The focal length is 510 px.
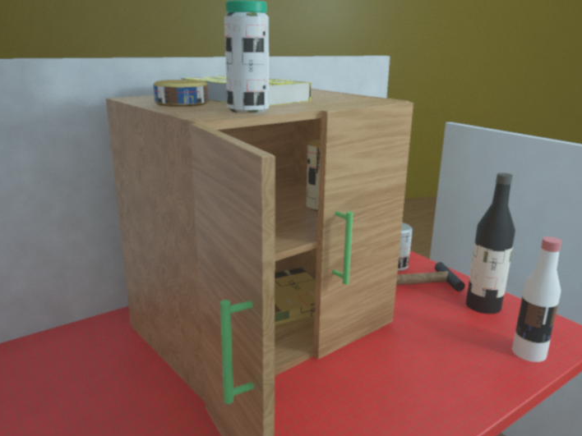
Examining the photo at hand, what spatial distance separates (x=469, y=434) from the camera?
75.1 centimetres

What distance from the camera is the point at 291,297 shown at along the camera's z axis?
105.9cm

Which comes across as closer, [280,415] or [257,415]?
[257,415]

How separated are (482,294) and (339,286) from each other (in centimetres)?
36.6

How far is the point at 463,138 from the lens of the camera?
155.5cm

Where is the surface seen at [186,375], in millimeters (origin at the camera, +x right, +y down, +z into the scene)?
(-176, 265, 851)

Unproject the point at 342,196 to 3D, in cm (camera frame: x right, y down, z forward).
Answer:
(8.6, -3.6, 84.2)

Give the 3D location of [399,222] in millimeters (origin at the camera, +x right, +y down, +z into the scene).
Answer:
(207, 8, 964)

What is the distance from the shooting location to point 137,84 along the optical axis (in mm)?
977

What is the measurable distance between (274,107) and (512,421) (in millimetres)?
635

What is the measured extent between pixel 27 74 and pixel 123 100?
17.4 centimetres

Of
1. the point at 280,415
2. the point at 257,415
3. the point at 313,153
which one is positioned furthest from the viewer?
the point at 313,153

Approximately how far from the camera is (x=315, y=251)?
1189 millimetres

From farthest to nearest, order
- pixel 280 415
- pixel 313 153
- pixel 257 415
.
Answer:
1. pixel 313 153
2. pixel 280 415
3. pixel 257 415

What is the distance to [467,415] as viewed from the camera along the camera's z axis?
31.11 inches

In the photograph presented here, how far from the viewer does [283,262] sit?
1.250 metres

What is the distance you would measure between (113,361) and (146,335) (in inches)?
2.99

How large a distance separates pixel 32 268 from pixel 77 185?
17.6 cm

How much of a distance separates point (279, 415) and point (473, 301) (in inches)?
20.84

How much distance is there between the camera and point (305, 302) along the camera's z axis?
3.412ft

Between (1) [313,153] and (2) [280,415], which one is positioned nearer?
(2) [280,415]

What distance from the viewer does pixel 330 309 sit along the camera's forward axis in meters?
0.903
